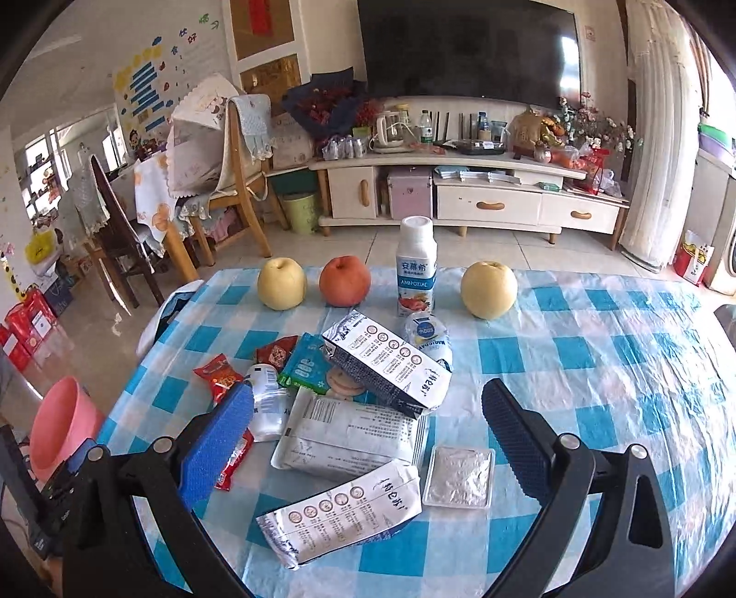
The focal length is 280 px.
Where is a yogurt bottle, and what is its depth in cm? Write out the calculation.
Position in the image: (416, 267)
Edges: (396, 266), (436, 266)
Apparent size = 436 − 396 = 40 px
Real size ≈ 5.0 cm
Distance from the camera = focal length × real size / apparent size = 280 × 5.0 / 40 = 35.0 cm
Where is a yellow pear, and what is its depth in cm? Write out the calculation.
Position in the image: (282, 283)
Edges: (281, 256), (281, 310)
Apparent size = 310 − 256 = 54 px
Real size ≈ 8.3 cm
Distance from the camera = focal length × real size / apparent size = 280 × 8.3 / 54 = 43.0 cm
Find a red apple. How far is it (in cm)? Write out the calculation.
Position in the image: (345, 280)
Edges: (319, 281), (371, 281)
Apparent size = 371 − 319 = 52 px
Real size ≈ 7.6 cm
Distance from the camera = focal length × real size / apparent size = 280 × 7.6 / 52 = 40.9 cm
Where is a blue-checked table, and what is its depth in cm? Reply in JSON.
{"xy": [598, 349], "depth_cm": 29.8}
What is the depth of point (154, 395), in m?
0.32
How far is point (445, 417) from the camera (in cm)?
27.6
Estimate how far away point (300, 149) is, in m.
1.39
